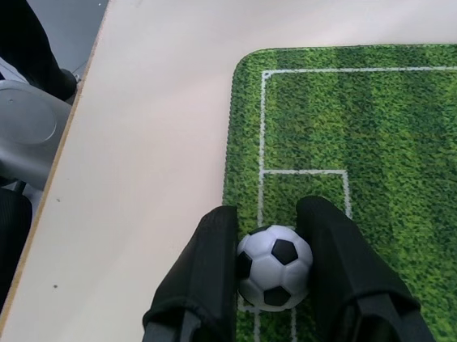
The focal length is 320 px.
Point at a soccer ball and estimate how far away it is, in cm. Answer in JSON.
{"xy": [275, 268], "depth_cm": 7.7}
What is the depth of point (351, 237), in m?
0.071
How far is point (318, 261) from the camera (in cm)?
7.6
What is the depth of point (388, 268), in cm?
6.5
